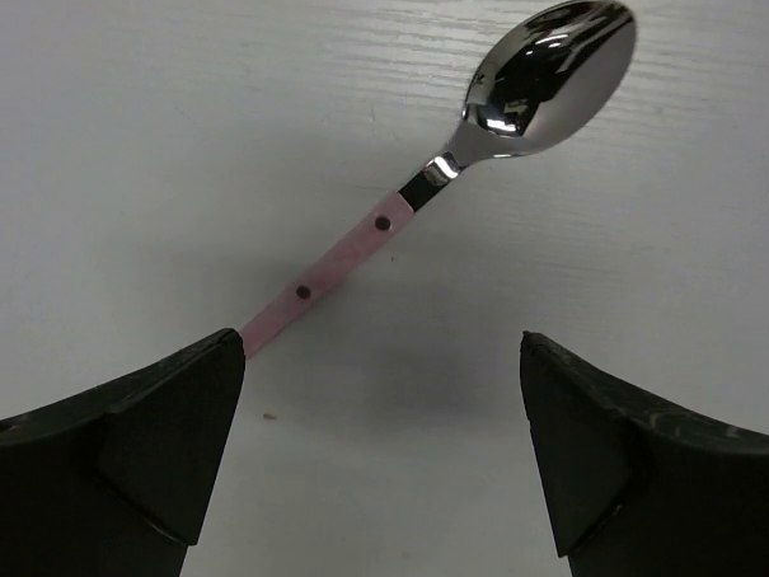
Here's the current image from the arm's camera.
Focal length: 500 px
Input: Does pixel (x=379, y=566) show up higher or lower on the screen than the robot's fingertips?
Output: lower
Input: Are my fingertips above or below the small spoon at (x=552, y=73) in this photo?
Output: below
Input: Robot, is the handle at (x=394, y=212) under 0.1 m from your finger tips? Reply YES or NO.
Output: YES
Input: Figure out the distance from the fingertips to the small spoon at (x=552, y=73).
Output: approx. 10 cm
